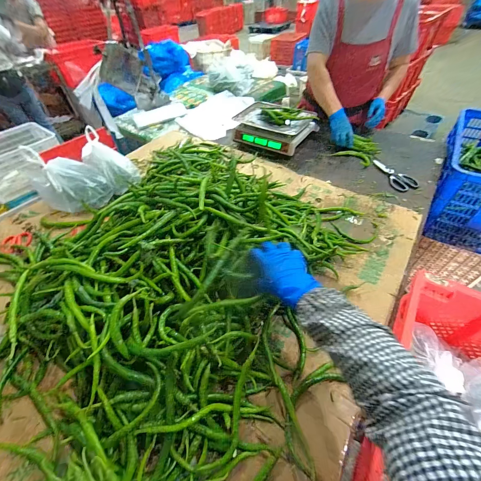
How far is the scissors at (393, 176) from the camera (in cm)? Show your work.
Opposite edges: (372, 162), (419, 187)
Real size parallel to the image plane: about 20.5 cm
Apparent size = sqrt((419 - 372)^2 + (187 - 162)^2) = 53 px
Focal length: about 240 px
Depth = focal length * real size / apparent size = 240 * 20.5 / 53 = 92.8 cm
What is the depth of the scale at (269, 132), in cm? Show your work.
Opposite edges: (233, 117), (306, 137)
Real size parallel to the image plane: about 35.9 cm
Apparent size = sqrt((306 - 233)^2 + (137 - 117)^2) = 76 px
Depth = focal length * real size / apparent size = 240 * 35.9 / 76 = 113.4 cm
